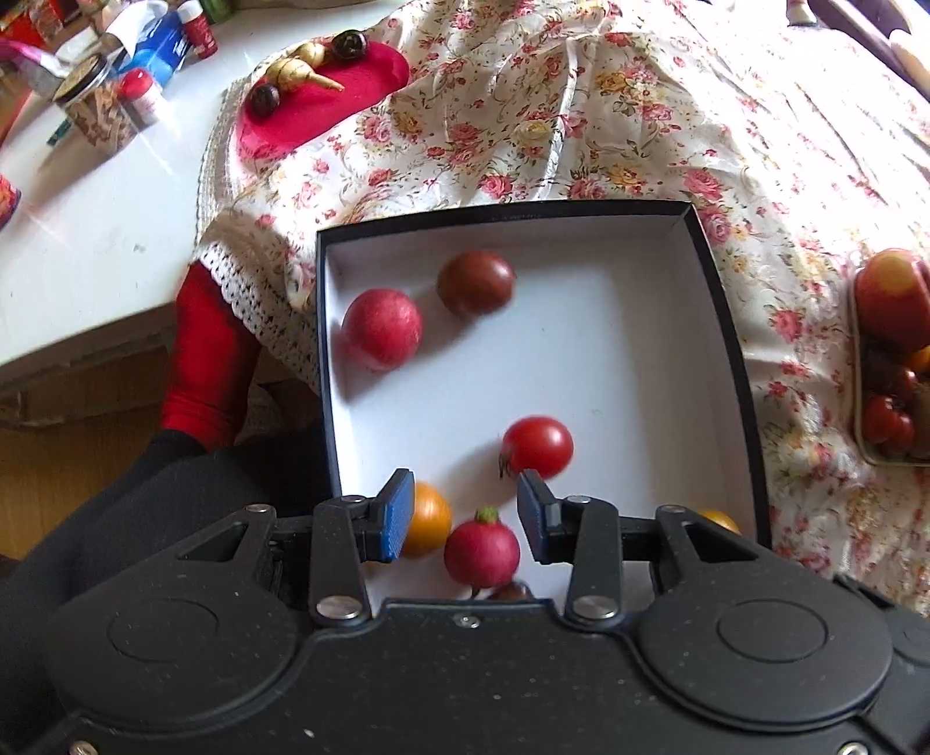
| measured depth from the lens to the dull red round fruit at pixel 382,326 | 20 cm |
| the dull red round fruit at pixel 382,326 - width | 4 cm |
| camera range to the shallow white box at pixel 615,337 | 23 cm |
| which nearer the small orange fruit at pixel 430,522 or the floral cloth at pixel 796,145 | the small orange fruit |
